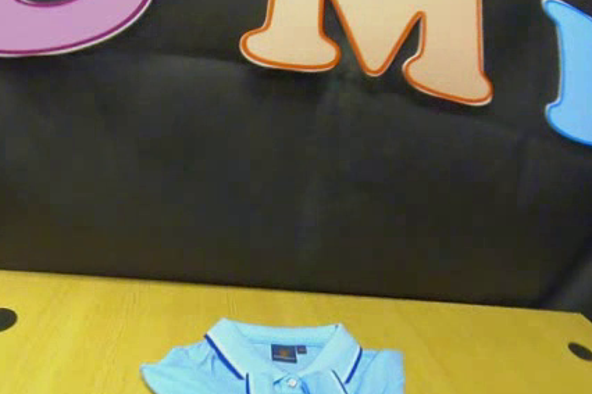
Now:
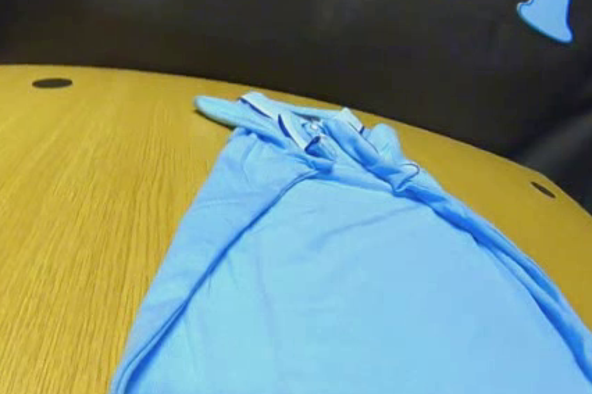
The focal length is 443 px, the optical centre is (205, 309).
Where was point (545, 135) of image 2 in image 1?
[583, 261]
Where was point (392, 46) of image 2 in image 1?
[400, 208]
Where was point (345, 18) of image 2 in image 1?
[337, 183]
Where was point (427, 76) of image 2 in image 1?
[446, 237]
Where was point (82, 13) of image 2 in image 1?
[22, 209]
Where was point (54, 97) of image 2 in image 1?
out of view
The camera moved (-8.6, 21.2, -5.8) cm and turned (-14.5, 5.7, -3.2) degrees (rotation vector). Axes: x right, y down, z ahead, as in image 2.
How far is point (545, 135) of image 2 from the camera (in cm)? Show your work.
Same point in image 1: (583, 261)
Lens distortion: too large to triangulate
Depth: about 64.4 cm
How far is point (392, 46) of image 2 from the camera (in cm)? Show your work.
Same point in image 1: (400, 208)
Lens distortion: too large to triangulate
Depth: about 53.5 cm
